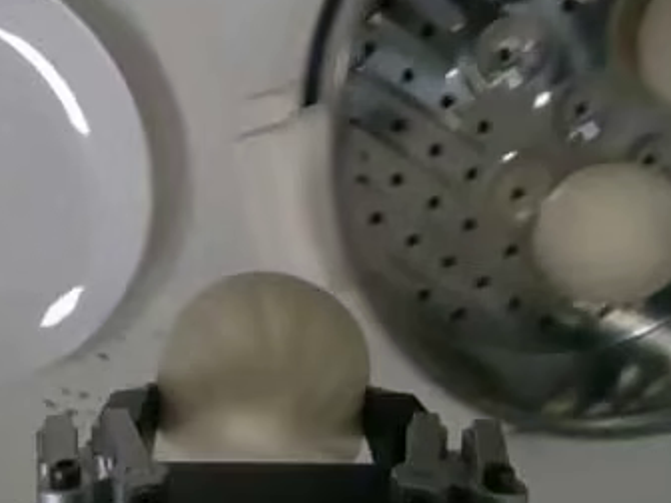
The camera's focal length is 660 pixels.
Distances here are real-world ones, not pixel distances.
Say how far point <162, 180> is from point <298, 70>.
Around 126 millimeters.
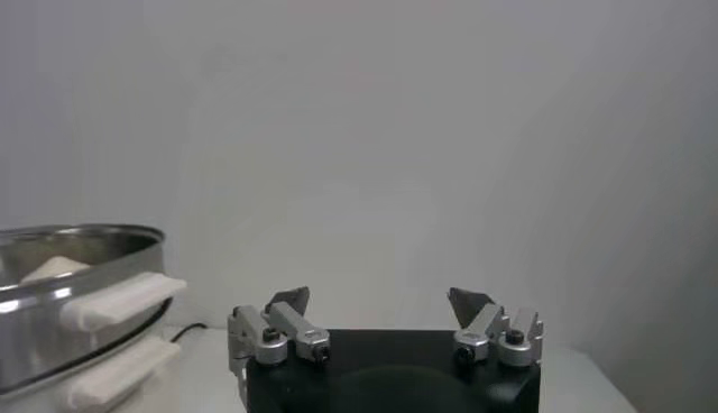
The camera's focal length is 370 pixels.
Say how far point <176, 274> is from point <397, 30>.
Around 562 millimeters.
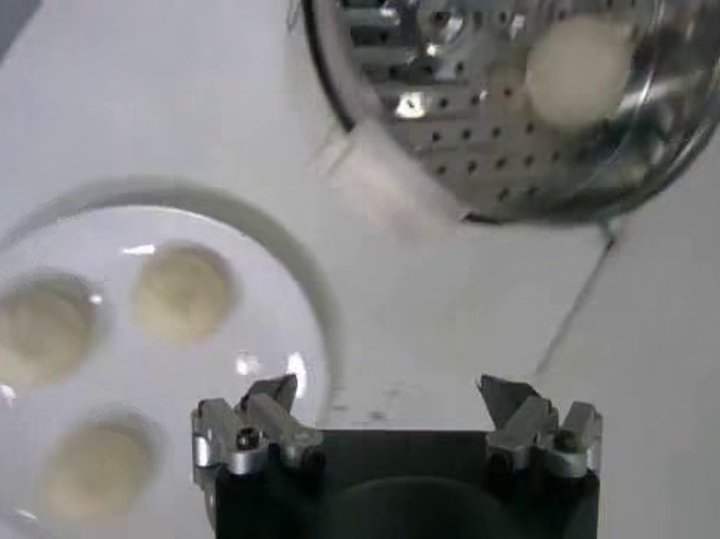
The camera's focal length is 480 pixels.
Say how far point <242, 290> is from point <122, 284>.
Around 97 millimeters.
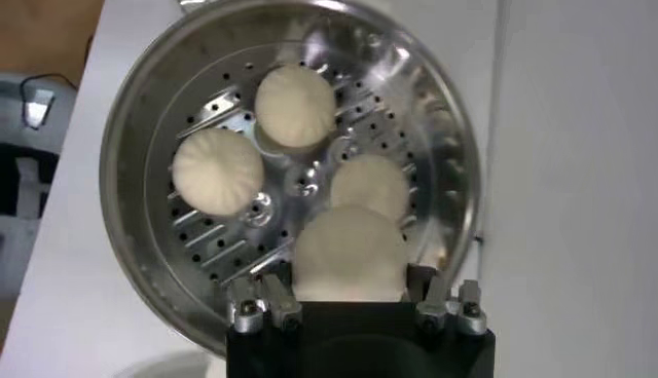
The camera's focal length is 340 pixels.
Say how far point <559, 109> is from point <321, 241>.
Around 436 millimeters.
